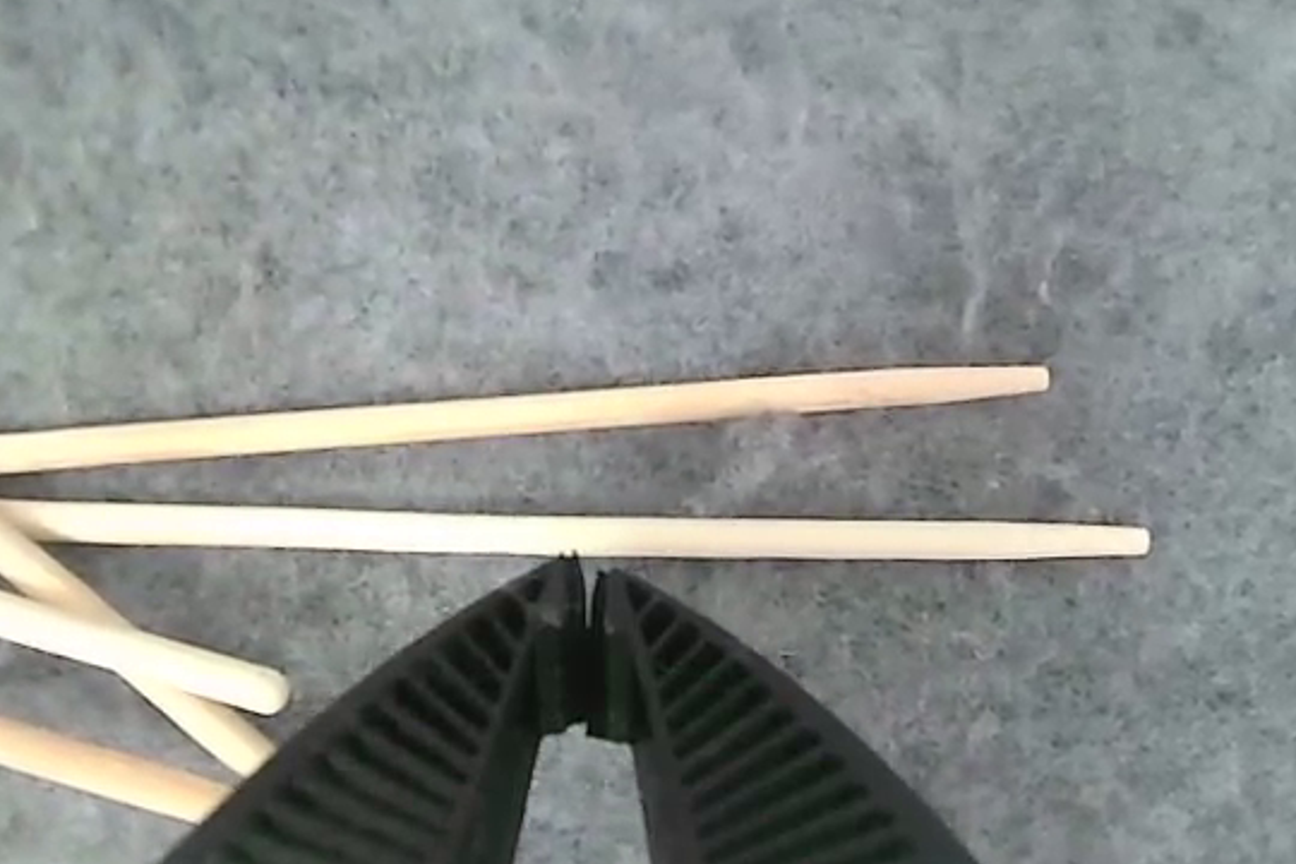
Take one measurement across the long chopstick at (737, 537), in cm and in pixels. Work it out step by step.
Real size ≈ 16.0 cm
Opposite edges: (10, 522), (1147, 547)
Size in the image = sqrt((1147 - 10)^2 + (547 - 522)^2) = 1137 px
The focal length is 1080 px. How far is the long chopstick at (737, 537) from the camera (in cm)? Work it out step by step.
Distance from the camera = focal length * real size / size in the image = 1080 * 16.0 / 1137 = 15.2 cm
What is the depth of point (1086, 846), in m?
0.158
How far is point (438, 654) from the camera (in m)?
0.111
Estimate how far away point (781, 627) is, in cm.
15.7
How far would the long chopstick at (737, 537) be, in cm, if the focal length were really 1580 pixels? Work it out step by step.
Distance from the camera = focal length * real size / size in the image = 1580 * 16.0 / 1137 = 22.2 cm
